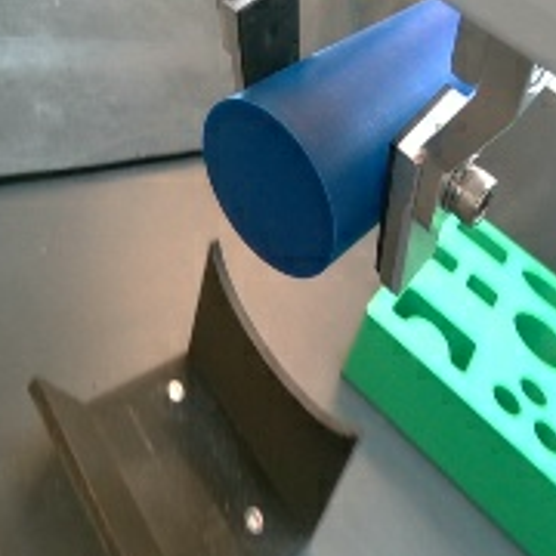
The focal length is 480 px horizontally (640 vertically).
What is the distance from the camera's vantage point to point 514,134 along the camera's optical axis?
1.828 feet

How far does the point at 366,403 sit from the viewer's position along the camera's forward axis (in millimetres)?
351

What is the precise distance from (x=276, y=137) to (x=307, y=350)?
0.256 m

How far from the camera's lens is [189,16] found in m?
0.487

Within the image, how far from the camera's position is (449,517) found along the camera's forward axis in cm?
31.1

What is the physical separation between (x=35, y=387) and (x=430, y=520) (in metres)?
0.239

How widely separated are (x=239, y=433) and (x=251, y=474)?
0.021 meters

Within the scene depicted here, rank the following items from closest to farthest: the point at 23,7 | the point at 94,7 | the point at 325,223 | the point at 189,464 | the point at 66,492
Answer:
the point at 325,223 < the point at 66,492 < the point at 189,464 < the point at 23,7 < the point at 94,7

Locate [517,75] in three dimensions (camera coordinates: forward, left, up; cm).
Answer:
(9.2, -4.7, 3.0)

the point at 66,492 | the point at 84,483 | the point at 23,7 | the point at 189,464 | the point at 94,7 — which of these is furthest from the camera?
the point at 94,7

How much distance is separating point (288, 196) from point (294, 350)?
24.3 centimetres

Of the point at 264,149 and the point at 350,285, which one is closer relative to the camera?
the point at 264,149

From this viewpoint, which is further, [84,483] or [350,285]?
[350,285]

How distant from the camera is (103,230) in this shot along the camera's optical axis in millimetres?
376

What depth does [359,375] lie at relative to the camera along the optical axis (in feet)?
1.155

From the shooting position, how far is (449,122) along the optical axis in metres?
0.110

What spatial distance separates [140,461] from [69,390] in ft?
0.185

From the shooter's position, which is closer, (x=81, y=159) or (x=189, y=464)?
(x=189, y=464)

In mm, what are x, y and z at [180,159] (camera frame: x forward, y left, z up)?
(472, 93, 86)

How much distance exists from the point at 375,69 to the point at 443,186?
0.035 metres

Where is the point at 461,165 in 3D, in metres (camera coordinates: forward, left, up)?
(0.112, -0.044, 0.020)

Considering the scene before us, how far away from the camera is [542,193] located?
0.540 metres

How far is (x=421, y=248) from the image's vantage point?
0.135 metres
